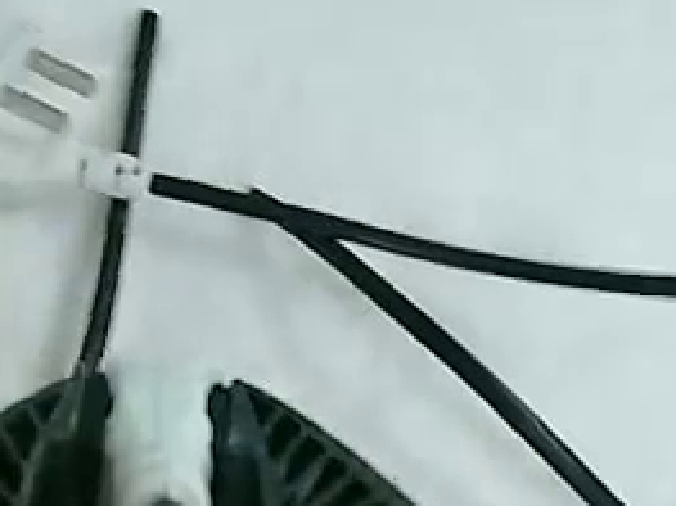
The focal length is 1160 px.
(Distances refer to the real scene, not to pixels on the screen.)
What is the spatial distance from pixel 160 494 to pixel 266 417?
0.60 inches

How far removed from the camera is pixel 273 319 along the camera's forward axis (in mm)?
255

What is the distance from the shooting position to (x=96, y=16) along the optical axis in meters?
0.28

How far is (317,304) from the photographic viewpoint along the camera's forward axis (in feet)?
0.85

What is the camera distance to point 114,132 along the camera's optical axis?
26.7 centimetres

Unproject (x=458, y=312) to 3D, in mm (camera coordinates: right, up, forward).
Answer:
(28, -14, 270)

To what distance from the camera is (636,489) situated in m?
0.26

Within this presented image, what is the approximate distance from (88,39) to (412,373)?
111mm

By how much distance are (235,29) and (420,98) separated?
0.05 meters

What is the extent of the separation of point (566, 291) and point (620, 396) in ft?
0.09

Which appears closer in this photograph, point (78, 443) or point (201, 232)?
point (78, 443)

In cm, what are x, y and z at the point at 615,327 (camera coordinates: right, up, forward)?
(6.5, -1.8, 28.1)

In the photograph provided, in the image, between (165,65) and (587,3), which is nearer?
(165,65)

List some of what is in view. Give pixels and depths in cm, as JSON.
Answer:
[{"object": "white two-prong plug", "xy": [150, 463], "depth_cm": 12.2}]

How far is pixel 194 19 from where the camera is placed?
0.29 meters

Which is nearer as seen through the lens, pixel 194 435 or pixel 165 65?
pixel 194 435

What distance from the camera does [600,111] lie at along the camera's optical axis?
12.19 inches

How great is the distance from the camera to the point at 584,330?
27.8 cm
